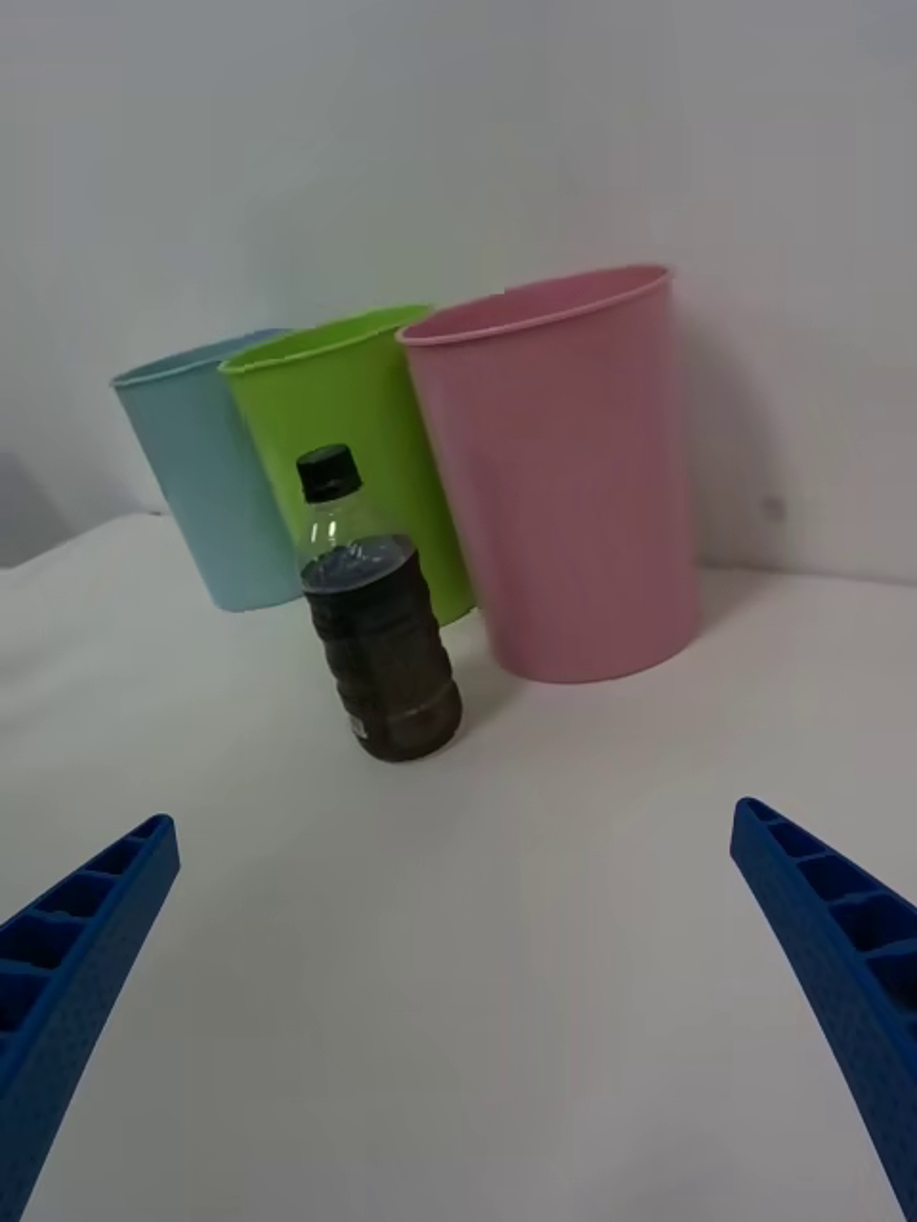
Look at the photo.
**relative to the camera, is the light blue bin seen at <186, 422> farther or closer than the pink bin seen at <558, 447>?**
farther

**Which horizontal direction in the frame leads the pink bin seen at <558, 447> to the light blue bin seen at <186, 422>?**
left

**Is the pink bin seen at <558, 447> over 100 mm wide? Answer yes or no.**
Yes

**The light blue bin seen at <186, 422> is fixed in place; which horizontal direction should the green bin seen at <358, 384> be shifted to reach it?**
left

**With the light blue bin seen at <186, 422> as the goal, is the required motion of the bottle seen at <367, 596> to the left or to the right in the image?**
left

